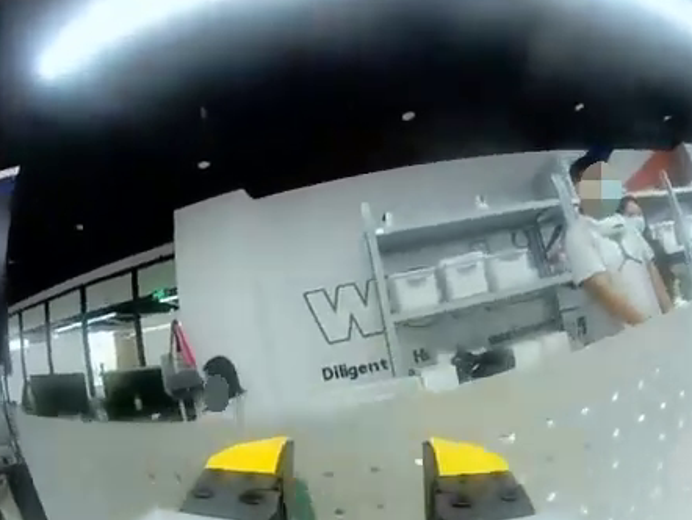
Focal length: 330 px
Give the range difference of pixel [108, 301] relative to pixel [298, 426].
3.27 m

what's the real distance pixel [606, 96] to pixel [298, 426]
3.61 m

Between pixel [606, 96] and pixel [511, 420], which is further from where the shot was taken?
pixel [606, 96]

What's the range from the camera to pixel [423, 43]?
1.76 m

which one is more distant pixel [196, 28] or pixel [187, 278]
pixel [187, 278]

